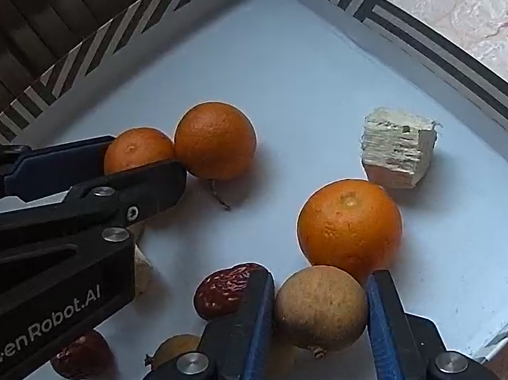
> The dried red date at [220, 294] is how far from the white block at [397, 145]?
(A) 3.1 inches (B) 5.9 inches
A
